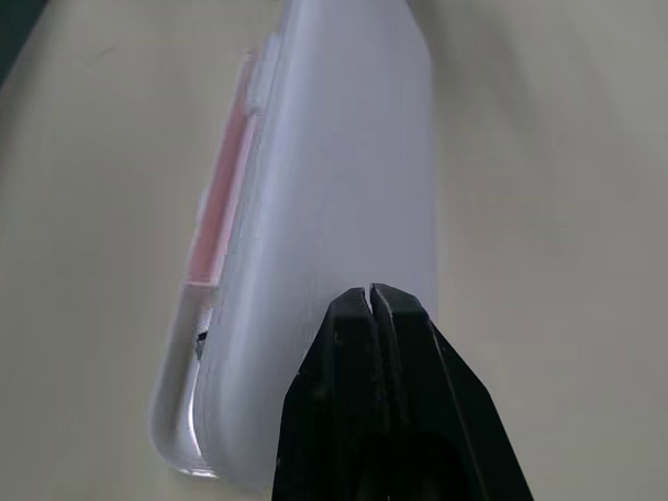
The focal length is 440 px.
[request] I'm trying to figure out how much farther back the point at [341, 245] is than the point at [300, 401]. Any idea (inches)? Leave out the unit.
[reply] 1.6
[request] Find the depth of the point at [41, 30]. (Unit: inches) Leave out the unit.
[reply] 9.4
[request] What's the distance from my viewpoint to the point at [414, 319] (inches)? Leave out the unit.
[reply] 2.8
